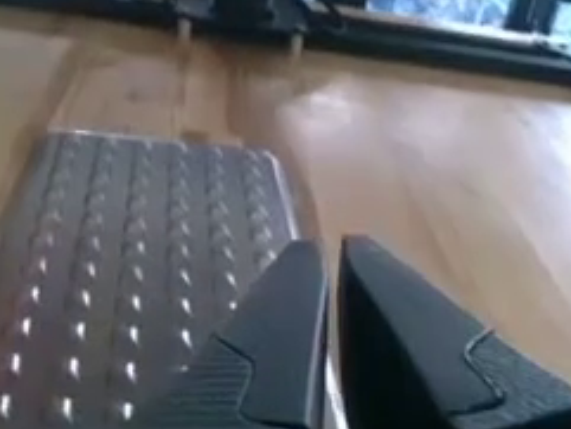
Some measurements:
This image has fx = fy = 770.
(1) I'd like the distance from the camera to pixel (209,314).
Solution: Approximately 26.5 cm.
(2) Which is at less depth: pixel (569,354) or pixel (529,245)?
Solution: Pixel (569,354).
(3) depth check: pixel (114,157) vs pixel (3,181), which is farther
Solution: Pixel (3,181).
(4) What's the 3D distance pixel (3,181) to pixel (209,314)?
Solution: Approximately 22.1 cm.
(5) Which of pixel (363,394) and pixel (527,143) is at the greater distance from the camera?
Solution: Pixel (527,143).
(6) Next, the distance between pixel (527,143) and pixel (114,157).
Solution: Approximately 39.9 cm.
